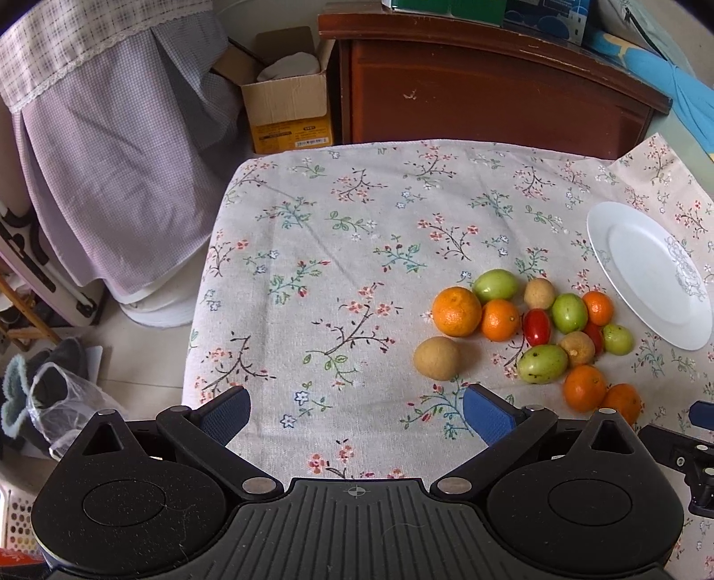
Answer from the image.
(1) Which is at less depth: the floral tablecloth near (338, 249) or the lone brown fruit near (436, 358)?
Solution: It's the lone brown fruit.
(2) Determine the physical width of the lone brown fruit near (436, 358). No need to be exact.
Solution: Approximately 3 cm.
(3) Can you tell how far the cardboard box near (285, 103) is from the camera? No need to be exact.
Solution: It's 42 cm away.
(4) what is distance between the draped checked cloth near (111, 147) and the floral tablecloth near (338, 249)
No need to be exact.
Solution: It comes to 37 cm.
